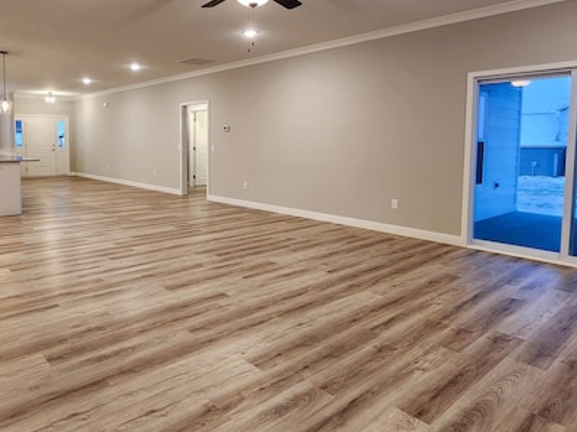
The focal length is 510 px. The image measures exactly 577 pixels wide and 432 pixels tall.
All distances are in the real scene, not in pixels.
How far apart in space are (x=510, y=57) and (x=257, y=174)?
4624 millimetres

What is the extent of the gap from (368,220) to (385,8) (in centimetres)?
281

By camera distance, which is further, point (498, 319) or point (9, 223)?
point (9, 223)

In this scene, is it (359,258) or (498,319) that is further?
(359,258)

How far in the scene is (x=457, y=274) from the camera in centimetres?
507

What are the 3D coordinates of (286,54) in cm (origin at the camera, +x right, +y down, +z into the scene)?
(-7, -262, 862)

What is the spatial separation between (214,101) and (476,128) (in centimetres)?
547

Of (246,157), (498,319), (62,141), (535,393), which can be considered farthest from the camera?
(62,141)

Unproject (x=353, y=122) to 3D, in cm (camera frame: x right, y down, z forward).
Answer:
(91, -134, 765)

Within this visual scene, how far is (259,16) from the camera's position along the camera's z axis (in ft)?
20.9

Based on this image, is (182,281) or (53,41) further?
(53,41)

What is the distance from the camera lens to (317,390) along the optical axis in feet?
8.39

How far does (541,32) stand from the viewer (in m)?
5.75

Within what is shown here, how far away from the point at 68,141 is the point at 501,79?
1351cm

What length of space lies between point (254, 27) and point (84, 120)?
10.0 m

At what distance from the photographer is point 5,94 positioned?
12921 mm

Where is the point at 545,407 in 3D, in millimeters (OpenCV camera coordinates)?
(1233, 935, 2532)

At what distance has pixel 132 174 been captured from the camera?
12.9 meters

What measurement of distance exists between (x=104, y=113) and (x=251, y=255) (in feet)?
33.2

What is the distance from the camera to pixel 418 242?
6639 millimetres

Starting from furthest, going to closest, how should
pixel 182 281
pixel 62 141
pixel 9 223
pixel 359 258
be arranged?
pixel 62 141, pixel 9 223, pixel 359 258, pixel 182 281

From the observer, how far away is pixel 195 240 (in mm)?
6313

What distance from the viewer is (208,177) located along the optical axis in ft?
34.3
